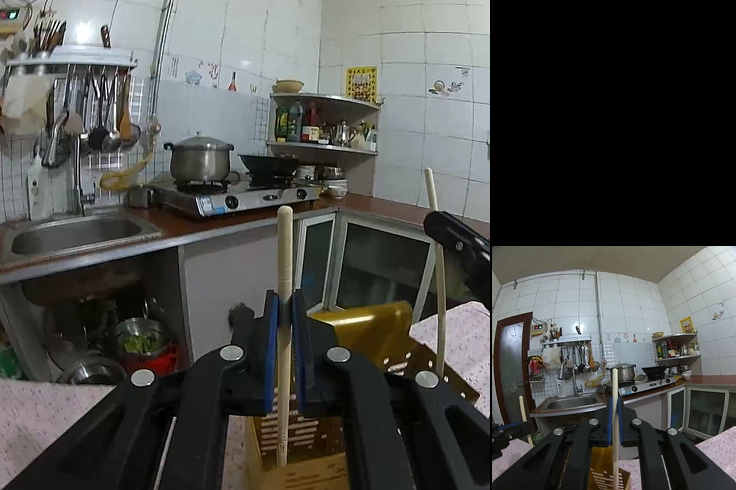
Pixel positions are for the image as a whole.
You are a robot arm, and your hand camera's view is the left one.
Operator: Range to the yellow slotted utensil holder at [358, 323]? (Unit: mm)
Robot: 176 millimeters
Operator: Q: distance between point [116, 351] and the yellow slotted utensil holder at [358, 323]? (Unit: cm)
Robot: 105.1 centimeters
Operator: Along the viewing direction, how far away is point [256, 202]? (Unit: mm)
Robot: 1093 millimeters
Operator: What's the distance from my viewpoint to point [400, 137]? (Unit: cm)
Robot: 155.2 centimeters
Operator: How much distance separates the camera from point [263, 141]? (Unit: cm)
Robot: 173.3 centimeters
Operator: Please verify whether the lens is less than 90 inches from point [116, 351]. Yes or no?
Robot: Yes
